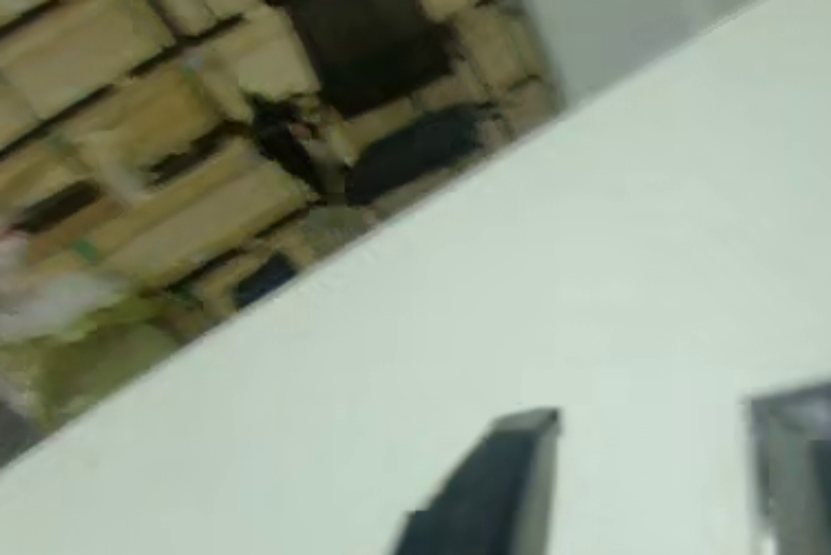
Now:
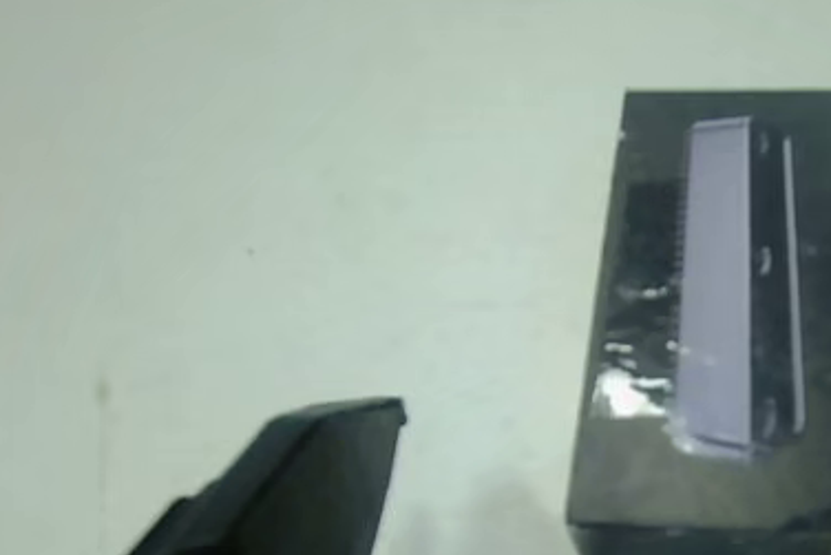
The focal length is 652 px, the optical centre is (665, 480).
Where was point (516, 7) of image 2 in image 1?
[655, 327]
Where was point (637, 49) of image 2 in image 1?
[742, 339]
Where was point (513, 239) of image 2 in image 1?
[687, 491]
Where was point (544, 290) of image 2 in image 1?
[714, 522]
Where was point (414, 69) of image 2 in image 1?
[599, 385]
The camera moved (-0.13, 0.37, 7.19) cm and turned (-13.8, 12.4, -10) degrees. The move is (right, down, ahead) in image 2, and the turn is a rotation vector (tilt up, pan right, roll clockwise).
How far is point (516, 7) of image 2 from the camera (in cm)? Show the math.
Same point in image 1: (655, 327)
Lens distortion: small
Without the rotation = (655, 327) rotated by (13.8, -12.4, 10) degrees = (549, 129)
Disparity in y = 129 − 7 = 122 px
Pixels from centre = 129 − 480 = -351 px
Depth = (focal length × move down − pixels from centre × move ahead) / disparity = (652 × 0.37 − (-351) × 7.19) / 122 = (241.24 − (-2523.69)) / 122 = 2764.93 / 122 = 22.7 cm
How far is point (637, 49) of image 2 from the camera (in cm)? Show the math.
Same point in image 1: (742, 339)
Lens distortion: small
Without the rotation = (742, 339) rotated by (13.8, -12.4, 10) degrees = (641, 168)
Disparity in y = 168 − 49 = 119 px
Pixels from centre = 168 − 480 = -312 px
Depth = (focal length × move down − pixels from centre × move ahead) / disparity = (652 × 0.37 − (-312) × 7.19) / 119 = (241.24 − (-2243.28)) / 119 = 2484.52 / 119 = 20.9 cm
